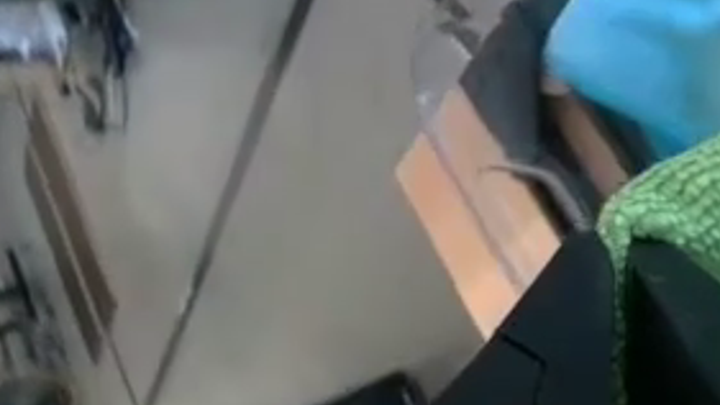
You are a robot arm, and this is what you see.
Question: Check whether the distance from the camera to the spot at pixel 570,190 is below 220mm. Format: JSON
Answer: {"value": false}

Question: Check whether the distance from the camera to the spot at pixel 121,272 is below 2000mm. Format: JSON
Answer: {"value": false}

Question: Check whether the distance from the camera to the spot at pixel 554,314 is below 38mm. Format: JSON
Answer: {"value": false}

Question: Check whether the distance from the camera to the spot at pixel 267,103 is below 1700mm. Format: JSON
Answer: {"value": false}

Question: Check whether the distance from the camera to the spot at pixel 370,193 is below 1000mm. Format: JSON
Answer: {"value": false}

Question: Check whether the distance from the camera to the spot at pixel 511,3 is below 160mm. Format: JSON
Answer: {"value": false}

